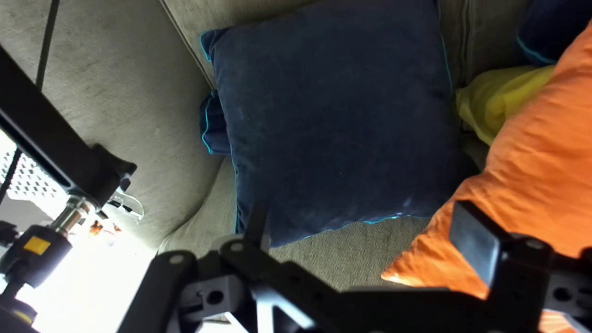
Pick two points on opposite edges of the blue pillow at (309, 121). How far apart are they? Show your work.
Actual span ≈ 36.6 cm
Edges: (228, 137), (449, 94)
Apparent span = sqrt((449 - 228)^2 + (137 - 94)^2) = 225 px
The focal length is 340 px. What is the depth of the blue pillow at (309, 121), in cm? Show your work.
Distance from the camera = focal length * actual span / apparent span = 340 * 36.6 / 225 = 55.3 cm
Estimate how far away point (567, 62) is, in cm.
37.3
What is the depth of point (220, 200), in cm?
81.9
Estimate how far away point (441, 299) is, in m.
0.092
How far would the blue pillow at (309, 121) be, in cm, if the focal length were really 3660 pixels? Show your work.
Distance from the camera = focal length * actual span / apparent span = 3660 * 36.6 / 225 = 595.4 cm
